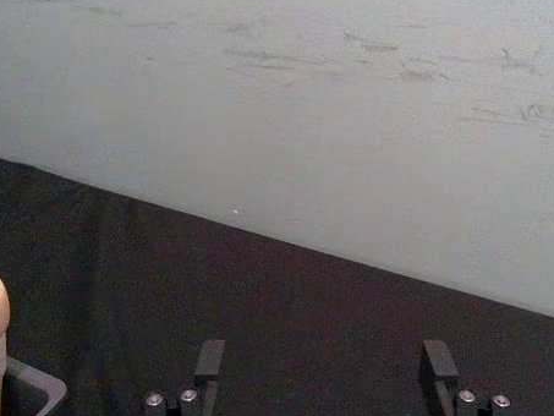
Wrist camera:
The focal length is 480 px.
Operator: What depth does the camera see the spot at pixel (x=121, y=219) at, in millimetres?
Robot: 451 millimetres
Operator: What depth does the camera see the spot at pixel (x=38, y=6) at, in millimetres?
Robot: 442 millimetres
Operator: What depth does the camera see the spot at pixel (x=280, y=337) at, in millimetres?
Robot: 341 millimetres
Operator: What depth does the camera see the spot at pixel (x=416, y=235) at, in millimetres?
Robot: 389 millimetres
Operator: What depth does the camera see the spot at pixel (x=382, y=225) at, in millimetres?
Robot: 398 millimetres
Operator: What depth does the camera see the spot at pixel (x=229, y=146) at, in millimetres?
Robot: 425 millimetres
